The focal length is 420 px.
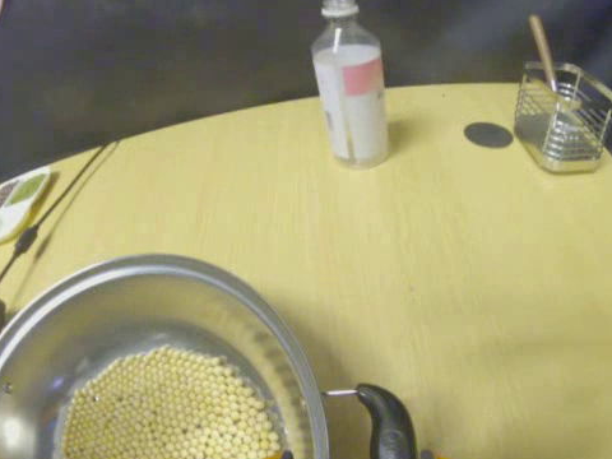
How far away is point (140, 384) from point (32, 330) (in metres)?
0.091

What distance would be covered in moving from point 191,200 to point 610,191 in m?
0.440

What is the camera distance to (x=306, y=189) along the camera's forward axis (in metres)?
0.395

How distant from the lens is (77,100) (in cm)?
49.3

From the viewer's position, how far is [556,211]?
33.4 cm

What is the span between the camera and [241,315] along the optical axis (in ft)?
0.736

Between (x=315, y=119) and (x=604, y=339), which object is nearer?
(x=604, y=339)

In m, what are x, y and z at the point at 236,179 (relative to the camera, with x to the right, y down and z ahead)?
(-0.073, -0.061, 0.423)

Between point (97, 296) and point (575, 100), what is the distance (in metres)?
0.443

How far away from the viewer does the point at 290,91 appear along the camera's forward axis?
0.533 metres

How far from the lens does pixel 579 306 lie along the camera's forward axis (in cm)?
25.5

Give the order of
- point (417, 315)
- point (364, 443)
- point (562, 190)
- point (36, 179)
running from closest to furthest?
point (364, 443) < point (417, 315) < point (562, 190) < point (36, 179)

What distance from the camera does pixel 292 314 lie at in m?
0.290

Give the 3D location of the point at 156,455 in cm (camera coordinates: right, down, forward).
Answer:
(-10.2, 15.6, 21.0)

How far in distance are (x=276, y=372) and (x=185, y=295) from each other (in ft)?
0.259

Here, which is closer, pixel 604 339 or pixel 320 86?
pixel 604 339

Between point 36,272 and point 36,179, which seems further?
point 36,179

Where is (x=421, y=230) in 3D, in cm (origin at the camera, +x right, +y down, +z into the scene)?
(9.8, -0.1, 33.7)

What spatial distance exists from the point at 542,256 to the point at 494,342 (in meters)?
0.105

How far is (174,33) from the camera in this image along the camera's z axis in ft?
1.462

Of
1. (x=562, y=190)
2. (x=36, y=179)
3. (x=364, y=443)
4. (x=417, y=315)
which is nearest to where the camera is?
(x=364, y=443)

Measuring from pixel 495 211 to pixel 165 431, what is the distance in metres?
0.337

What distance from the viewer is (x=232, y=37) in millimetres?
459
